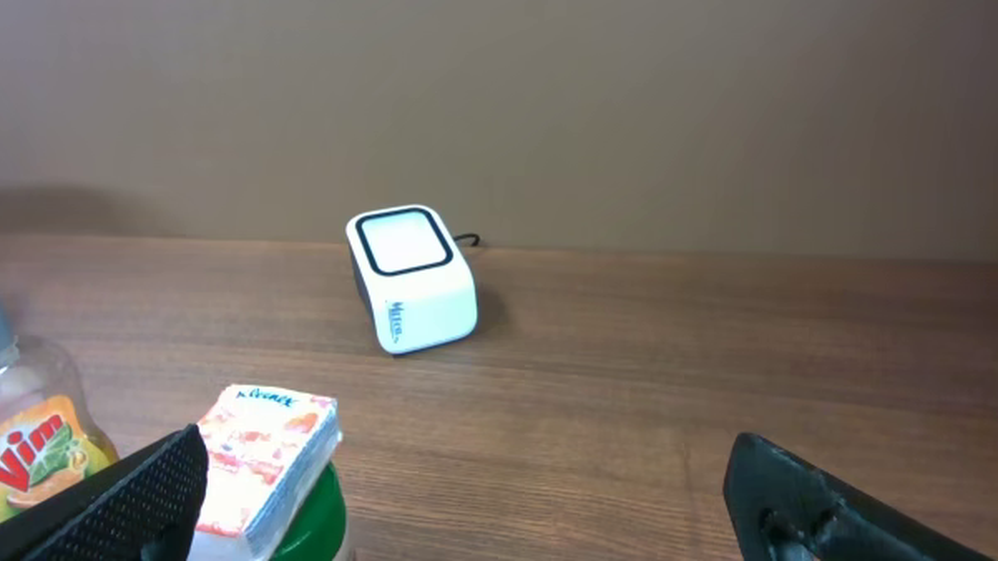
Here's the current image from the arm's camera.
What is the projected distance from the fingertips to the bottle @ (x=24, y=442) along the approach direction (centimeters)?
That'd be 10.6 cm.
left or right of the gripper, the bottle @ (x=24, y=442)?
I'd say left.
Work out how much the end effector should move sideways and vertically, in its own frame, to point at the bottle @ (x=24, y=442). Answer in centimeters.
You'd move 19.4 cm left and 9.8 cm down.
